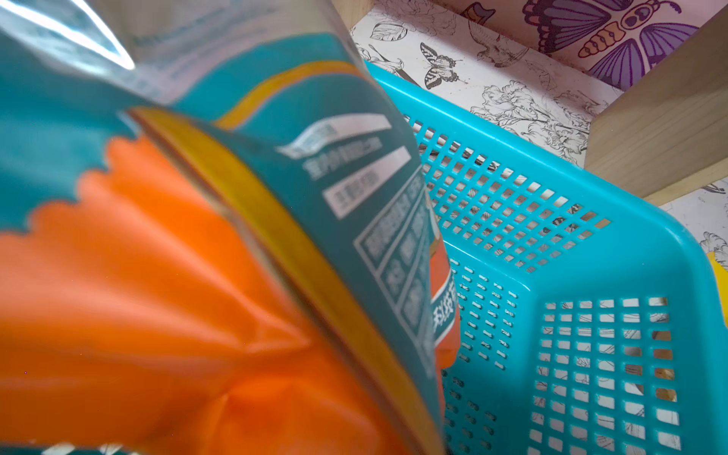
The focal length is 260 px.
Prompt: Is the blue basket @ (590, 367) still farther away than 8 centimeters along the line the tool tip is pointing?
Response: No

Prompt: Please say whether the blue basket lies to the right of the robot's hand.
Response: Yes

